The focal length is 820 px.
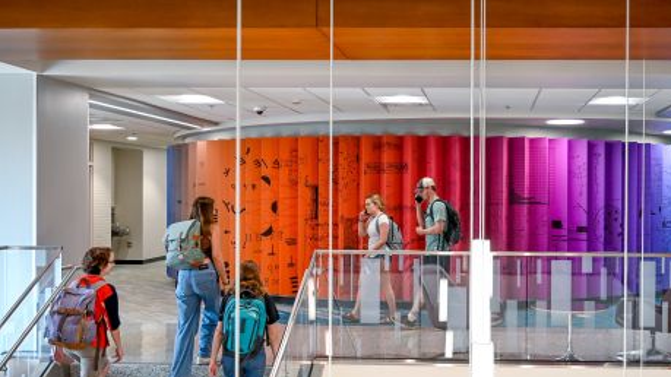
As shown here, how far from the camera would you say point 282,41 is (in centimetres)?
518

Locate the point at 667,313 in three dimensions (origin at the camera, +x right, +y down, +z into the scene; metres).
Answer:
(3.10, 1.17, 7.49)

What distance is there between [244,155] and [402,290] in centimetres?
563

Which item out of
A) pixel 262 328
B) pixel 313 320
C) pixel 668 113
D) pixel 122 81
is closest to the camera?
pixel 262 328

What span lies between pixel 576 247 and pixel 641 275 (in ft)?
16.5

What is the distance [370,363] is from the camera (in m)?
7.85

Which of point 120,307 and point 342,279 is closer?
point 342,279

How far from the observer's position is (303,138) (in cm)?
1264

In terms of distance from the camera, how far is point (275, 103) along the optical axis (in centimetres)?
1131

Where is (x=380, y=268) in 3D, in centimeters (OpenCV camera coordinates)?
(44, 77, 784)

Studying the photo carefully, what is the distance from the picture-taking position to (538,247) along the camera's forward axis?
12.2m

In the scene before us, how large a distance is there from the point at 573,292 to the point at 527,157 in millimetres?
4668

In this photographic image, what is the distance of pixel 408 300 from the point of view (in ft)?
25.5

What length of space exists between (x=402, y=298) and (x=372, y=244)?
967 millimetres

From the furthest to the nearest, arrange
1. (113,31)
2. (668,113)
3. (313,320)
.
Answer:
(668,113) → (313,320) → (113,31)

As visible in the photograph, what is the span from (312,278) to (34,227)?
3.00 meters

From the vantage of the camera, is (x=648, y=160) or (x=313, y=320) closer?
(x=313, y=320)

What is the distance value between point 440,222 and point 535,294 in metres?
1.23

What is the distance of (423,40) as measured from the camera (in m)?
5.05

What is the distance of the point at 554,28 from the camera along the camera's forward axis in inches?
184

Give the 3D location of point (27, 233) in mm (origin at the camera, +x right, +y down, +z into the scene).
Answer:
(-3039, 442, 8142)

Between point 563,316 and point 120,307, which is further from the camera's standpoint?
point 120,307

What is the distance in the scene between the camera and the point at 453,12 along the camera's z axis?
4732 mm
